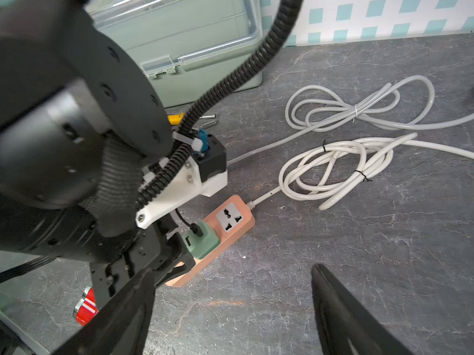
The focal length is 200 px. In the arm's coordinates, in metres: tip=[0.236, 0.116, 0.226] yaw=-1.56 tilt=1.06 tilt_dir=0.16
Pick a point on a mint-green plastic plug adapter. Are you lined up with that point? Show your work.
Mint-green plastic plug adapter: pixel (202, 244)
Going straight down, the gripper lands at: (272, 302)
Offset right in the image ≈ -0.085 m
Offset up in the image ≈ 0.062 m
Image right, in the arm's axes = (cos(yaw), sin(yaw)) = (cos(-1.56), sin(-1.56)) = (0.011, -1.000)
Image up, in the arm's axes = (-sin(yaw), cos(yaw)) = (1.000, 0.011)
Move = offset right × image right + offset up × image up = -0.085 × (0.011, -1.000) + 0.062 × (1.000, 0.011) = (0.061, 0.086) m
New position = tip + move = (0.236, 0.116) + (0.061, 0.086) = (0.297, 0.202) m
Distance to move = √(0.061² + 0.086²) = 0.105 m
Lined up (within 0.02 m)? 0.105 ≥ 0.02, so no
